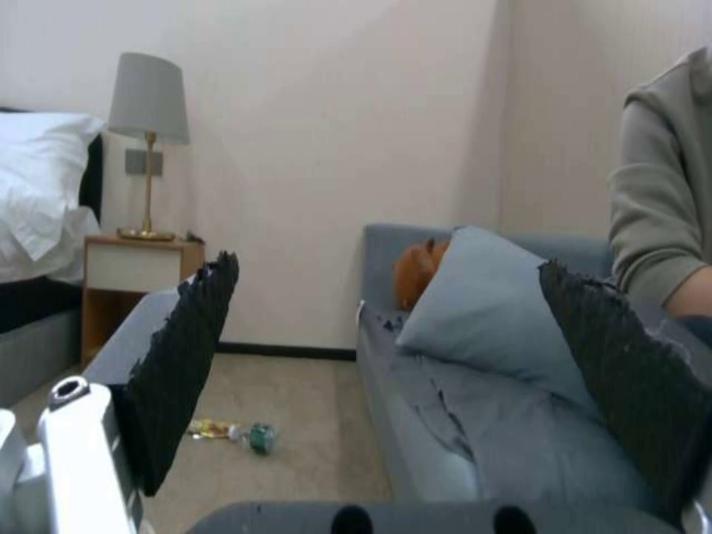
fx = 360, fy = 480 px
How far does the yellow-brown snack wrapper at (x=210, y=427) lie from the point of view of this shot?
1.21 m

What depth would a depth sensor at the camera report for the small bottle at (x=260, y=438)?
1.11 m

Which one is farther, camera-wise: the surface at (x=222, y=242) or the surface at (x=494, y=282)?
The surface at (x=222, y=242)

